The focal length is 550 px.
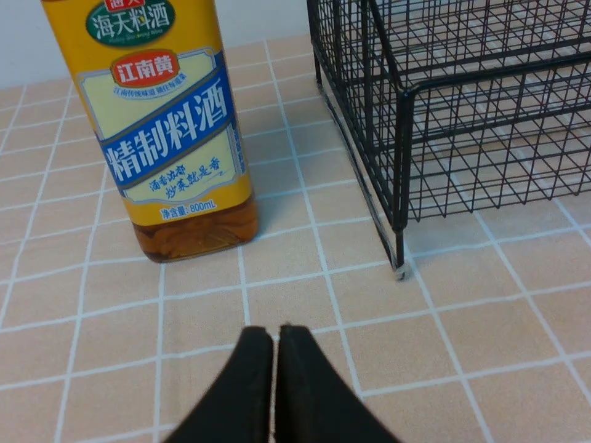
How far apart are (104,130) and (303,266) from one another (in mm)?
145

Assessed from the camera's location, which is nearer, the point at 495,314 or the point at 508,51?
the point at 495,314

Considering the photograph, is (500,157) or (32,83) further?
(32,83)

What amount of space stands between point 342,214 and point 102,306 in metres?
0.169

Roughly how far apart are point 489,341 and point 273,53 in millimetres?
378

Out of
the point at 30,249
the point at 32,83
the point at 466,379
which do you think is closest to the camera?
the point at 466,379

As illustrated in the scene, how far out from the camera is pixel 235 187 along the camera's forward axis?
0.329 m

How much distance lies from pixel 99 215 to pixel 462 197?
10.29 inches

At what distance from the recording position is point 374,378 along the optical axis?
0.289 m

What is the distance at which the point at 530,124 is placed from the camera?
0.435 meters

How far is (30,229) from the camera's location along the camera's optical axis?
406mm

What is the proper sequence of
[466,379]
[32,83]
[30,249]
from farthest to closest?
[32,83] > [30,249] > [466,379]

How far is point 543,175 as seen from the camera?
0.391 m

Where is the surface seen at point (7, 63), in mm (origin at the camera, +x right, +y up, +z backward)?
(-295, 163, -559)

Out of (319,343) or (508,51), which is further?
(508,51)

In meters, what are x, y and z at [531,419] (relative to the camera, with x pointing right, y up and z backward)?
(0.110, -0.093, -0.267)

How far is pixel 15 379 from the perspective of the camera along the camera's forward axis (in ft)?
1.016

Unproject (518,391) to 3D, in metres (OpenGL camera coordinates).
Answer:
(0.108, -0.083, -0.278)

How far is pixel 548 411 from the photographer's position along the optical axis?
269 mm

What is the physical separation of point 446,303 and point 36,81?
0.482 metres

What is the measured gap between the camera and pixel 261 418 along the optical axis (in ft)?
0.263

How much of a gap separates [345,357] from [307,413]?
8.87 inches

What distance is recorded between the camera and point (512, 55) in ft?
1.616
